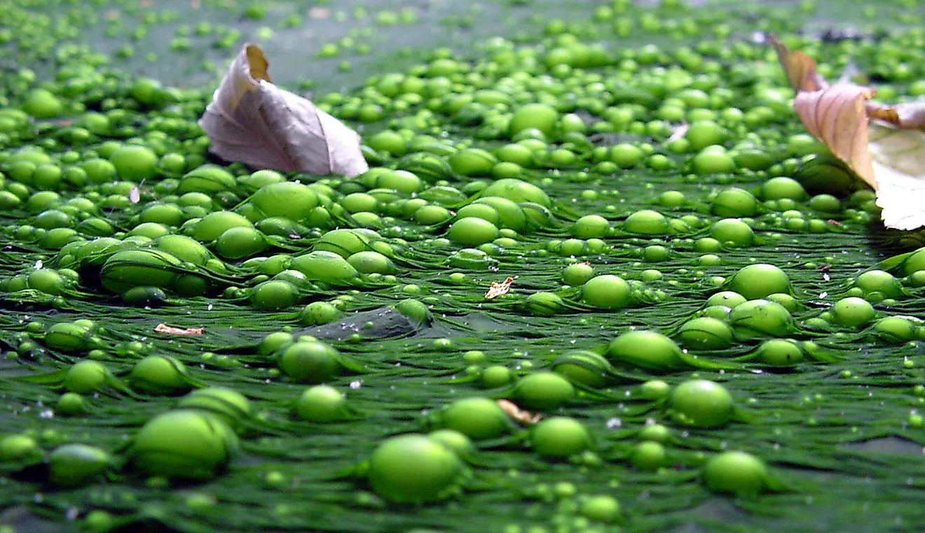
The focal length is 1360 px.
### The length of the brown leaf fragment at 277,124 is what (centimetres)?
5.4

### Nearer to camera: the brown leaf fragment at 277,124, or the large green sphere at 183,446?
large green sphere

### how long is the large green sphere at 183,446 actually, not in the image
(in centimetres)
2.0

